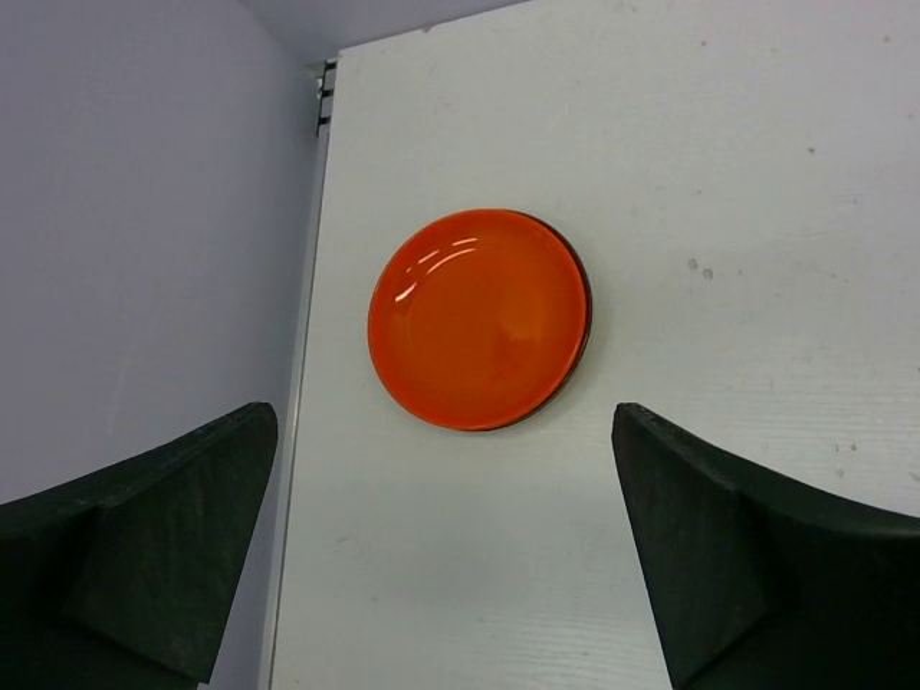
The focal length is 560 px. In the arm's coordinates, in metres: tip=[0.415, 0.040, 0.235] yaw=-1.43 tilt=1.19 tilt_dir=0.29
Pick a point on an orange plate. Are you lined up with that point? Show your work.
Orange plate: pixel (480, 312)
Where the gripper would land, going straight down: (589, 470)
Offset right in the image ~ -0.066 m
Offset up in the image ~ 0.109 m
Image right, in the arm's axes = (cos(yaw), sin(yaw)) = (cos(-1.43), sin(-1.43)) = (0.140, -0.990)
Image up, in the arm's axes = (-sin(yaw), cos(yaw)) = (0.990, 0.140)
Move = offset right * image right + offset up * image up = -0.066 * (0.140, -0.990) + 0.109 * (0.990, 0.140) = (0.099, 0.081) m
Goal = tip + move = (0.415, 0.040) + (0.099, 0.081) = (0.514, 0.121) m
Distance to move = sqrt(0.099**2 + 0.081**2) = 0.128 m
Lined up (within 0.02 m)? 0.128 >= 0.02, so no
